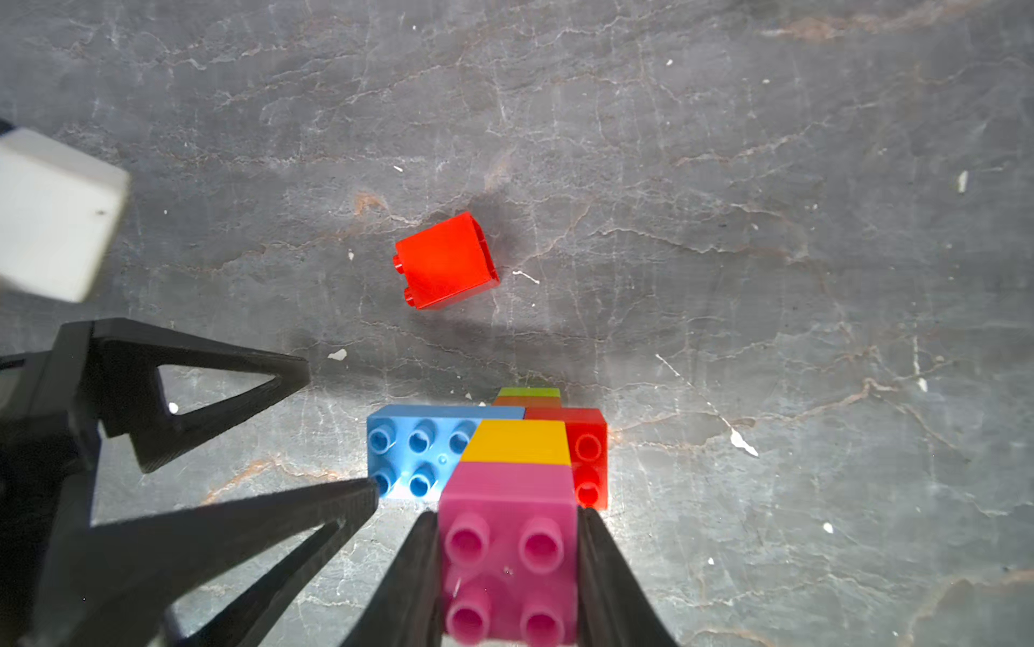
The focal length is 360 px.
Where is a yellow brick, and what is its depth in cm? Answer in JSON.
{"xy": [508, 441], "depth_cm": 11.3}
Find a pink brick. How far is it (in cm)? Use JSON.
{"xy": [508, 508], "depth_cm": 8.0}
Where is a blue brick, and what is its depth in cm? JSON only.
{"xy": [418, 436], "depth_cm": 14.4}
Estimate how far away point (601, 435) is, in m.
0.137
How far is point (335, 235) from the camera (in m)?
0.208
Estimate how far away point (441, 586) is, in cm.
8.2
